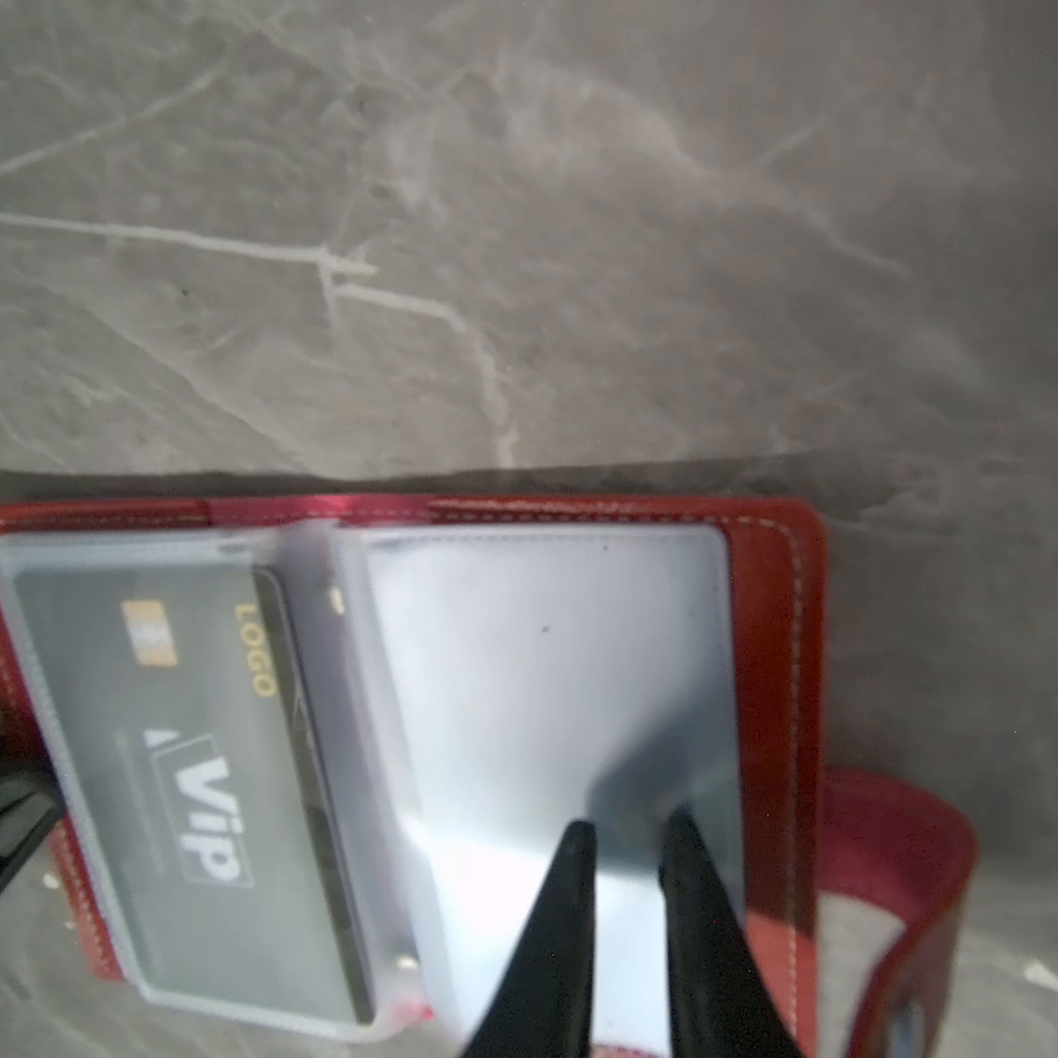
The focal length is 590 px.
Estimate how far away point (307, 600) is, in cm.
9.3
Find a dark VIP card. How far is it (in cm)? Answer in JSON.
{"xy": [160, 644], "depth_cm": 9.7}
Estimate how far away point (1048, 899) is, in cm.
8.5
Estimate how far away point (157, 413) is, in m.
0.10
